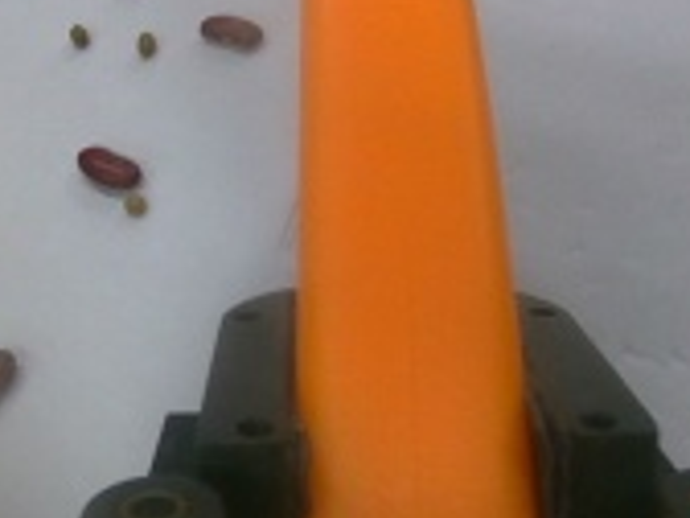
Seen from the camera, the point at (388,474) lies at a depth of 3.0 inches.
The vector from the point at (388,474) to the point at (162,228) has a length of 4.5 inches.
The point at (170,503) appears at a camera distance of 2.8 inches.
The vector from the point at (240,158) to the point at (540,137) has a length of 2.4 inches.
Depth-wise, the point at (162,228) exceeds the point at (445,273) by 3.9 inches.
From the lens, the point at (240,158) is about 7.3 inches away.
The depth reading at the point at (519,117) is 7.4 inches.
